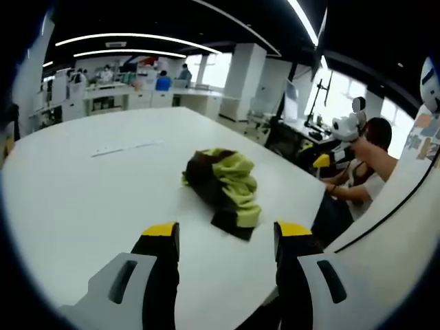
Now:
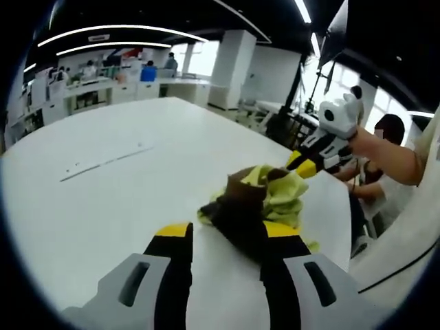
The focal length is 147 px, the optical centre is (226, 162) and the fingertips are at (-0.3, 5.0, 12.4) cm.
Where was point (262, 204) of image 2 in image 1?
[212, 167]
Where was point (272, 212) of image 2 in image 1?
[224, 178]
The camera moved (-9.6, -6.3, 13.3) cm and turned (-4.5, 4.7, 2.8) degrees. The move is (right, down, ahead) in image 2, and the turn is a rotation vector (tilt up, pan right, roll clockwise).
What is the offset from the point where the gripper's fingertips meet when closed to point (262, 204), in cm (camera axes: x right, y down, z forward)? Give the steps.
Match in image 1: (212, 167)
Lens distortion: small
Without the rotation = (212, 167) rotated by (4.5, -4.7, -2.8) degrees = (200, 156)
Shift in x = 200 - 262 = -62 px
Pixels from centre = 200 - 226 = -26 px
Depth = (focal length × move right - pixels from centre × move ahead) / shift = (147 × (-9.6) - (-26) × 13.3) / (-62) = (-1411.2 - (-345.8)) / (-62) = -1065.4 / (-62) = 17.2 cm
Right of the camera ≈ 4.4 cm
Down from the camera ≈ 5.2 cm
Offset = (right, down, depth) - fingertips = (4.4, 5.2, 17.2) - (-0.3, 5.0, 12.4) = (4.7, 0.2, 4.8) cm
Between the fingers? no
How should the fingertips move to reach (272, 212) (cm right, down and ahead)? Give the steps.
Match in image 1: (224, 178)
Lens distortion: small
Without the rotation = (224, 178) rotated by (4.5, -4.7, -2.8) degrees = (212, 167)
Shift in x = 212 - 272 = -60 px
Pixels from centre = 212 - 226 = -14 px
Depth = (focal length × move right - pixels from centre × move ahead) / shift = (147 × (-9.6) - (-14) × 13.3) / (-60) = (-1411.2 - (-186.2)) / (-60) = -1225 / (-60) = 20.4 cm
Right of the camera ≈ 7.0 cm
Down from the camera ≈ 7.6 cm
Offset = (right, down, depth) - fingertips = (7.0, 7.6, 20.4) - (-0.3, 5.0, 12.4) = (7.3, 2.6, 8.0) cm
Between the fingers? no
